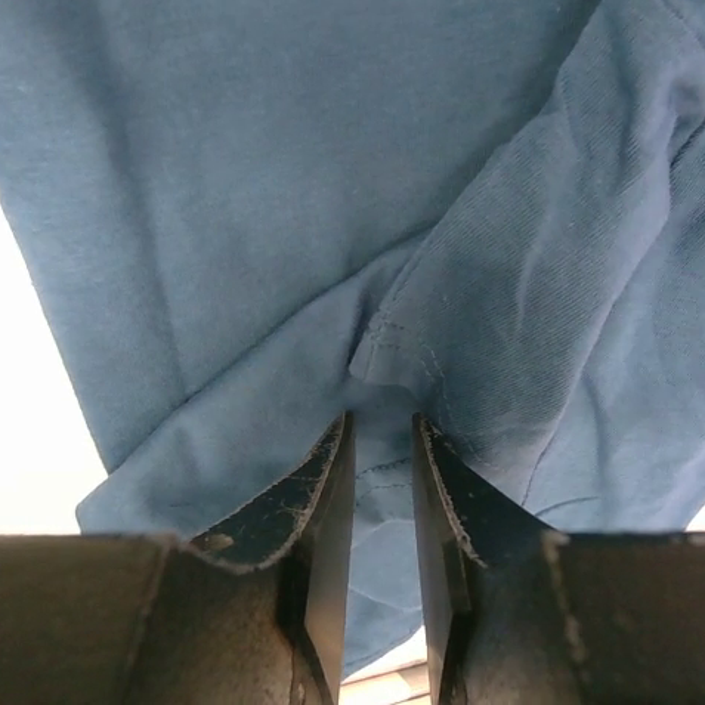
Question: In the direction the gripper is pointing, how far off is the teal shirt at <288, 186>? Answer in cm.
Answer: Close to 1.5 centimeters.

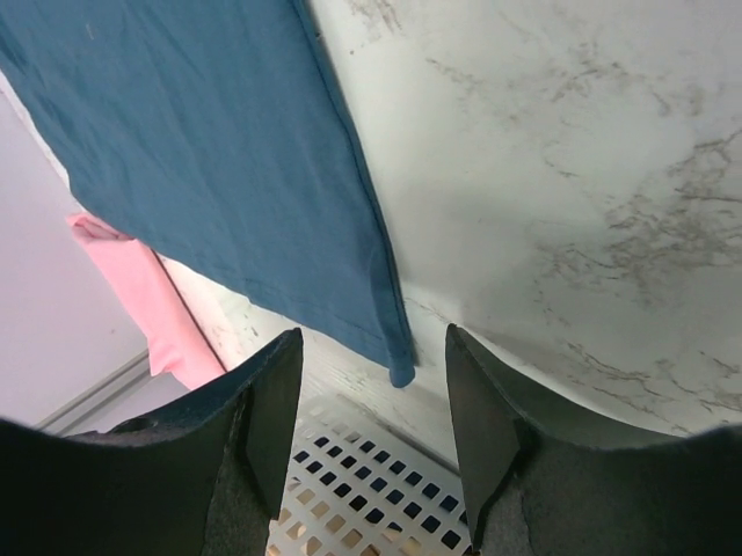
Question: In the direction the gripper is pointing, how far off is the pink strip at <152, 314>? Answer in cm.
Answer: Close to 19.0 centimeters.

